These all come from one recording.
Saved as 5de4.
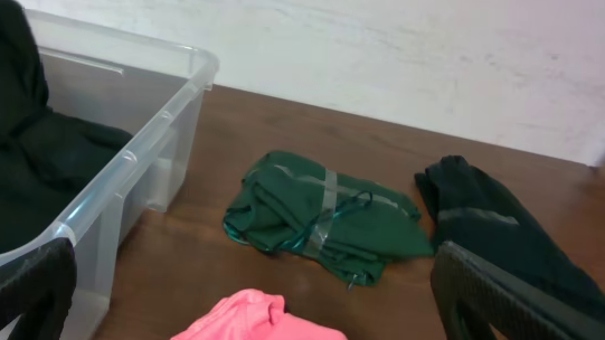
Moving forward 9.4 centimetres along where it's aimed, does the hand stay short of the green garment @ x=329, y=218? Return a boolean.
True
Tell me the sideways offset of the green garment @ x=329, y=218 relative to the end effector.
6.5 centimetres to the right.
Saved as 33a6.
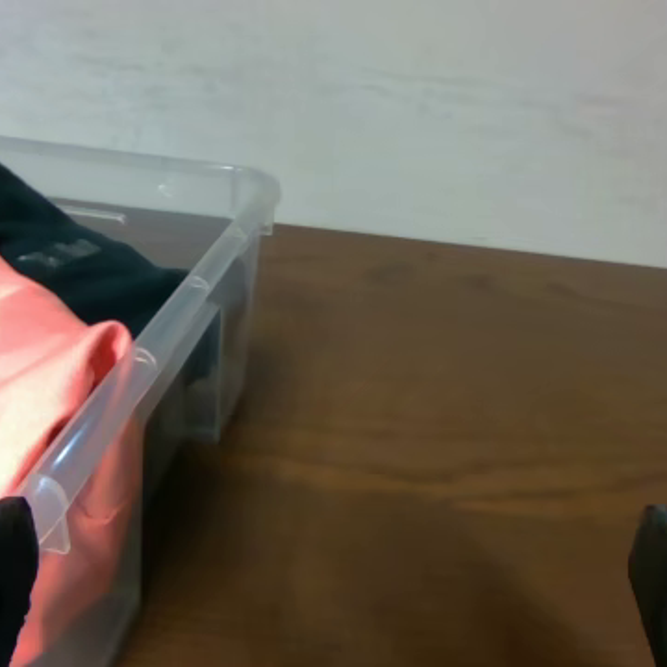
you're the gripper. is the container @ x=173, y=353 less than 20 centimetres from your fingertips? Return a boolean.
True
